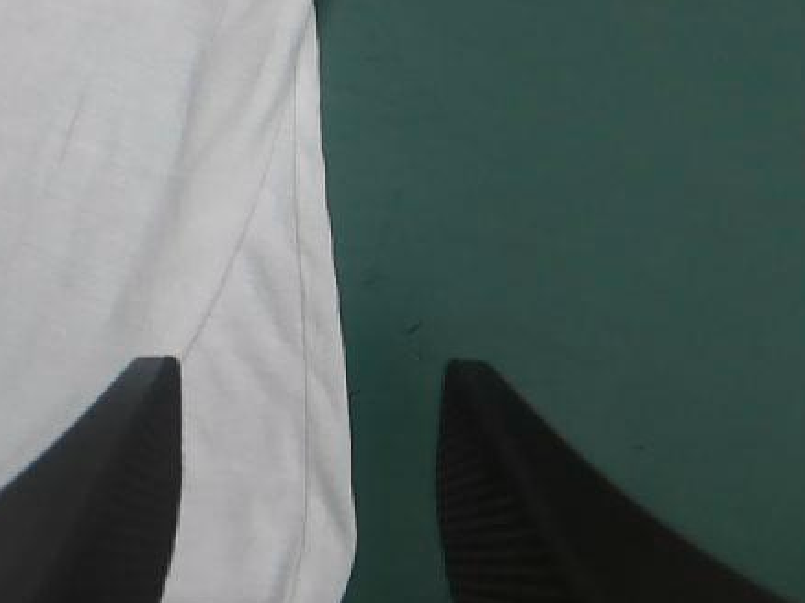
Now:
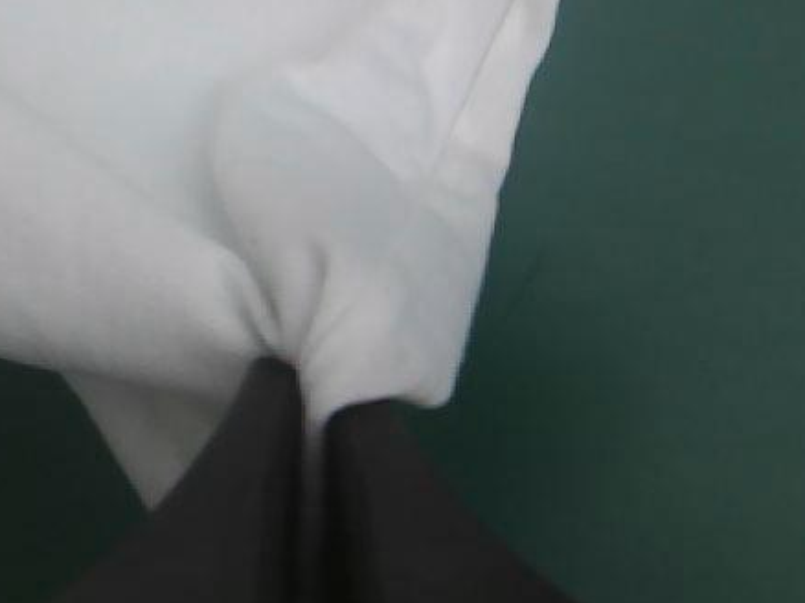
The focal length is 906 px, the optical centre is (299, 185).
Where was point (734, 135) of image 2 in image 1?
out of view
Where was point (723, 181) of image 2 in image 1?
out of view
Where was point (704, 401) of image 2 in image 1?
out of view
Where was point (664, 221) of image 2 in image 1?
out of view
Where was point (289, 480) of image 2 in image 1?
on the gripper
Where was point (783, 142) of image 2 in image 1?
out of view
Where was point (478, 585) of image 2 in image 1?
on the gripper
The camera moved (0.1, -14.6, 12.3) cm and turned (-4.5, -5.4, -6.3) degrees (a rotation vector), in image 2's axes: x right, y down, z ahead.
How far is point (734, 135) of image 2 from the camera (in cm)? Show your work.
Match in image 1: out of view, so can't triangulate
Depth by eye ~ 22.1 cm
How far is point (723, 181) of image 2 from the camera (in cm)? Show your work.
Match in image 1: out of view, so can't triangulate
Depth by eye ~ 21.9 cm
